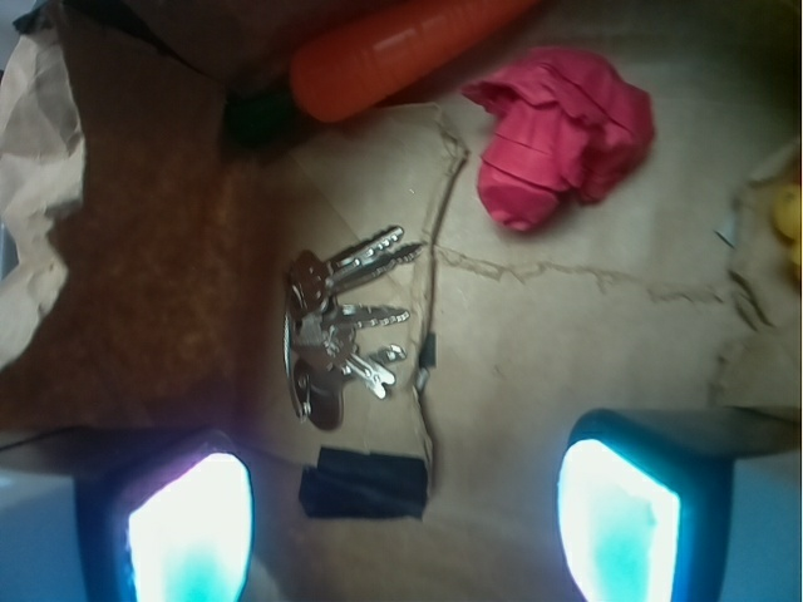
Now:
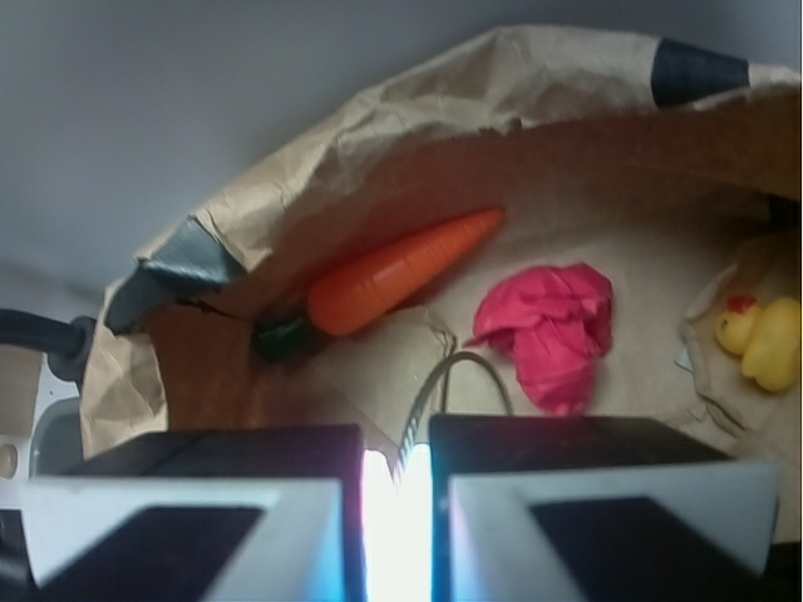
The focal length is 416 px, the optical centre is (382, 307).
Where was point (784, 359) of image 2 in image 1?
out of view
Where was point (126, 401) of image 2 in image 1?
[34, 130]
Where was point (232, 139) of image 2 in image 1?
out of view
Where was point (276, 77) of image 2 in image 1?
out of view
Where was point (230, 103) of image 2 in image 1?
out of view
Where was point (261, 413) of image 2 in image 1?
[232, 204]
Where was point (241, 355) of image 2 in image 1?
[210, 128]
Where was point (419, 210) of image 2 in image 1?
out of view
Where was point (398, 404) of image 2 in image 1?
[385, 217]
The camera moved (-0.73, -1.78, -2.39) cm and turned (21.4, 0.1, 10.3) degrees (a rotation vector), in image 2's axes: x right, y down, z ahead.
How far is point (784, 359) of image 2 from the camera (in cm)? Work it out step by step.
Match in image 1: out of view, so can't triangulate
Depth ≈ 12.9 cm
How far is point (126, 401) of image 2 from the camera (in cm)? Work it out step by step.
Match in image 1: (34, 130)
Lens distortion: too large to triangulate
Depth ≈ 10.9 cm
